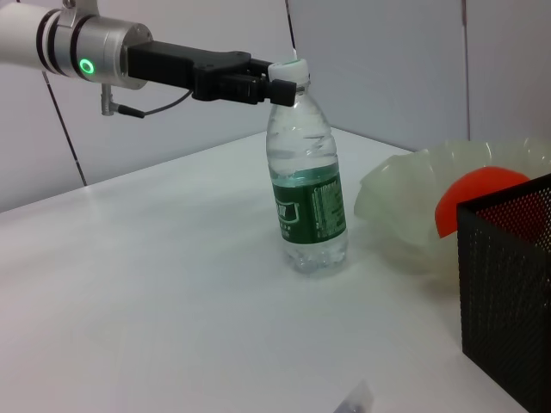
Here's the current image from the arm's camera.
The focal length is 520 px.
[request] Estimate the camera's range to point (370, 80). Use cm.
[reply] Somewhere near 74.7 centimetres.
[request] Estimate the camera's range to point (293, 267). Use cm.
[reply] Somewhere near 48.9 centimetres.
[request] Estimate the camera's range to point (396, 132). Use cm.
[reply] Somewhere near 73.4 centimetres.
[request] Estimate the camera's range to point (233, 302). Use cm.
[reply] Somewhere near 45.4 centimetres.
